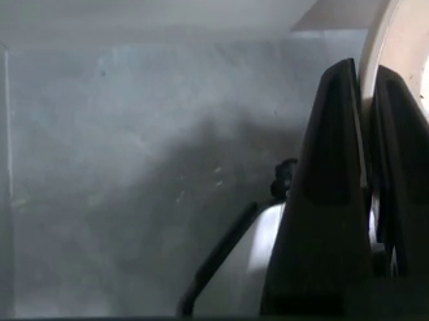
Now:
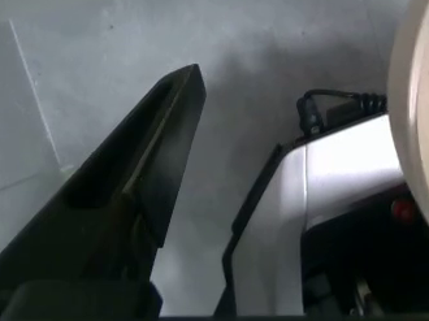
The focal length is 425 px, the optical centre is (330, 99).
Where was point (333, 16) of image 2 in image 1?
[303, 101]
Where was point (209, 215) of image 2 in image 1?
[154, 272]
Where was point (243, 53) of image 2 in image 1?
[220, 120]
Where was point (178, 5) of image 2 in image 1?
[170, 67]
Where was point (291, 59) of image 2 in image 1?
[261, 132]
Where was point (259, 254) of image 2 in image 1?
[221, 305]
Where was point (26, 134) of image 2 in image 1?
out of view
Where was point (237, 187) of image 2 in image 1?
[187, 247]
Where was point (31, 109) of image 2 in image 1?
[2, 137]
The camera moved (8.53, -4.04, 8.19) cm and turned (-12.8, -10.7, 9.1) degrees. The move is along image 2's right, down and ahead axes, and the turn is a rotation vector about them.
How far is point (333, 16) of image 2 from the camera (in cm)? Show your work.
Same point in image 1: (303, 101)
Lens distortion: small
Corrected for the turn = (303, 101) rotated by (12.8, 10.7, -9.1) degrees = (376, 2)
Disparity in x = 376 − 333 = 43 px
Pixels from centre = 376 − 330 = 46 px
Depth = (focal length × move right − pixels from centre × move ahead) ÷ disparity = (425 × 8.53 − 46 × 8.19) ÷ 43 = (3625.25 − 376.74) ÷ 43 = 3248.51 ÷ 43 = 75.5 cm
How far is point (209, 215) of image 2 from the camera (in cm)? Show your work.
Same point in image 1: (154, 272)
Lens distortion: small
Corrected for the turn = (154, 272) rotated by (12.8, 10.7, -9.1) degrees = (268, 180)
Disparity in x = 268 − 209 = 59 px
Pixels from centre = 268 − 330 = -62 px
Depth = (focal length × move right − pixels from centre × move ahead) ÷ disparity = (425 × 8.53 − (-62) × 8.19) ÷ 59 = (3625.25 − (-507.78)) ÷ 59 = 4133.03 ÷ 59 = 70.1 cm
